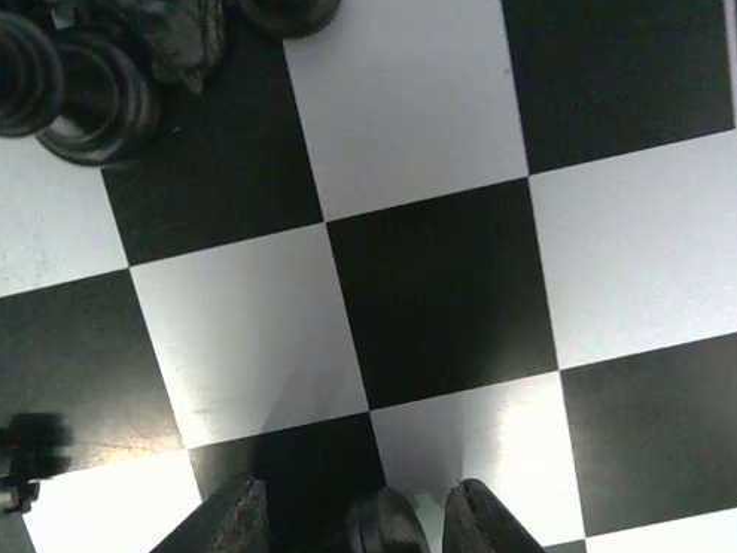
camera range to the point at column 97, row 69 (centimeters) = 7.5
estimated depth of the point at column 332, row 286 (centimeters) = 9.1
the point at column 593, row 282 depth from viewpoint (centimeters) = 9.2
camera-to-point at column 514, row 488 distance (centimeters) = 9.8
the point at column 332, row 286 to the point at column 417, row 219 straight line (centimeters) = 1.7
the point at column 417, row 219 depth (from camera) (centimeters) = 9.0
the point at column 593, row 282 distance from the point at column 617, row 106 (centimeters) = 2.6
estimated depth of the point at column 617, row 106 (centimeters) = 8.8
